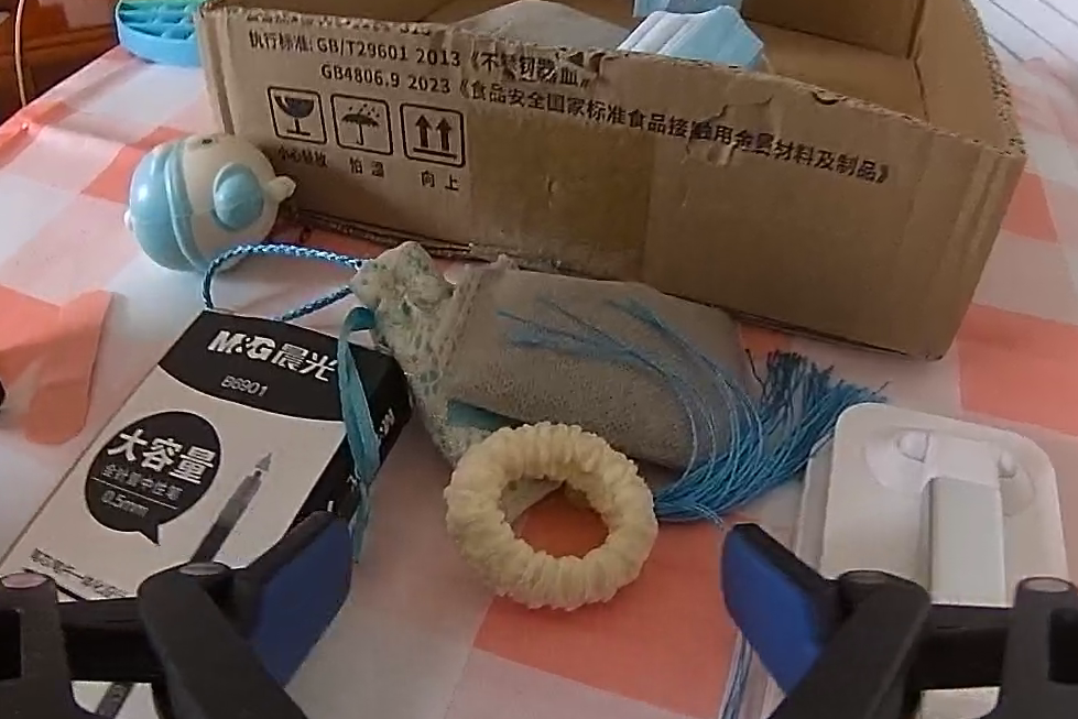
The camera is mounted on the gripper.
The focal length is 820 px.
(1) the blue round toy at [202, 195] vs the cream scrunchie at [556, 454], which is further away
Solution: The blue round toy.
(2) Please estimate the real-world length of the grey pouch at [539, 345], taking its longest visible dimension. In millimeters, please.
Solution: It's about 72mm long.
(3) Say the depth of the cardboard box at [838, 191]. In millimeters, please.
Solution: The cardboard box at [838, 191] sits about 205mm away.
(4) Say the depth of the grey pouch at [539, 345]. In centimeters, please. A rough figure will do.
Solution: Estimated at 20cm.
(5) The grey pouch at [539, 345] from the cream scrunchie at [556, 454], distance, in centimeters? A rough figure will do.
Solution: Around 3cm, point to point.
